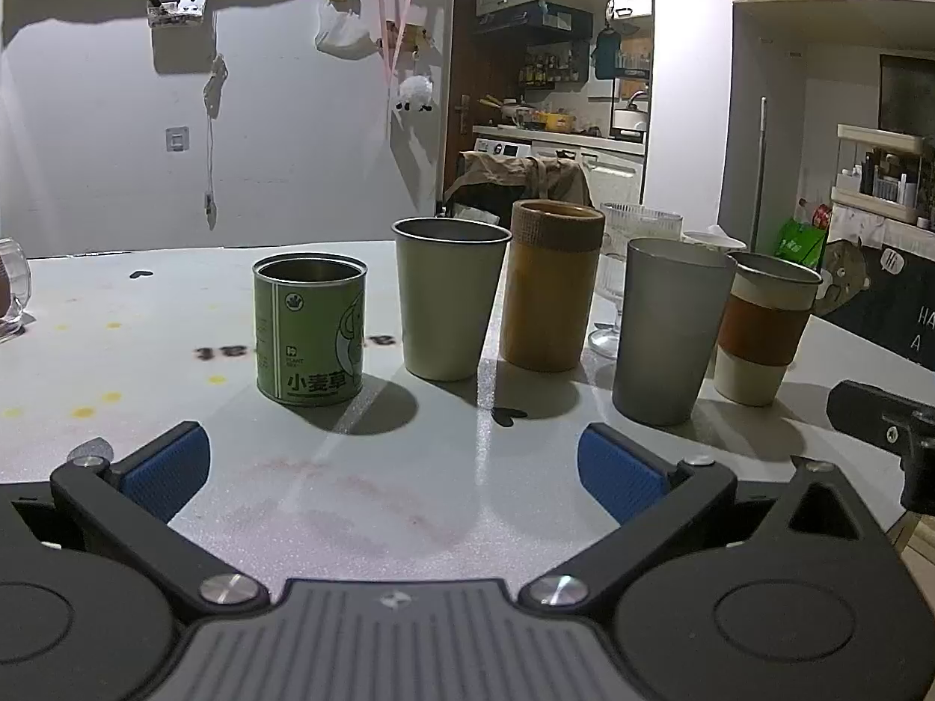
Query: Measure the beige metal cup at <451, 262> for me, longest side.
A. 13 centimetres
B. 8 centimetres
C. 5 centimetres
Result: A
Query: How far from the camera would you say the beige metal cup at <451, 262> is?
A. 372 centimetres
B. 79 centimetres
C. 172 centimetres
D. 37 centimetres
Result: D
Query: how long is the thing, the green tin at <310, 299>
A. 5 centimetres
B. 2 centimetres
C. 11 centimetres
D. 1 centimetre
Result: C
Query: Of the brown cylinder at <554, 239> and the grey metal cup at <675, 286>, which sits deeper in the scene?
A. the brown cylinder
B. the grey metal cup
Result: A
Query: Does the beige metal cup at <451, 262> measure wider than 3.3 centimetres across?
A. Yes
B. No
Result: A
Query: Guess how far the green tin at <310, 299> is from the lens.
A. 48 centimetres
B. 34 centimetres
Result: B
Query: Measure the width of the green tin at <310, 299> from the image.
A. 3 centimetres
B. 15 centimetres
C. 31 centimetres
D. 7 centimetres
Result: D
